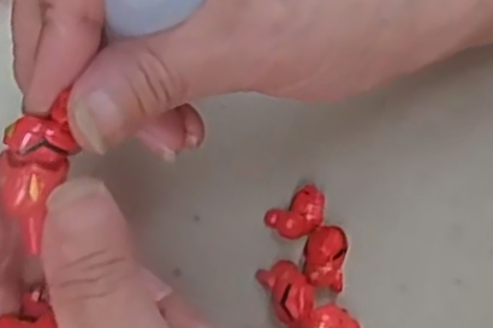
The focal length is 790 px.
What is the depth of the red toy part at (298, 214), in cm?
27.6
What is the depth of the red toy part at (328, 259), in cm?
27.2
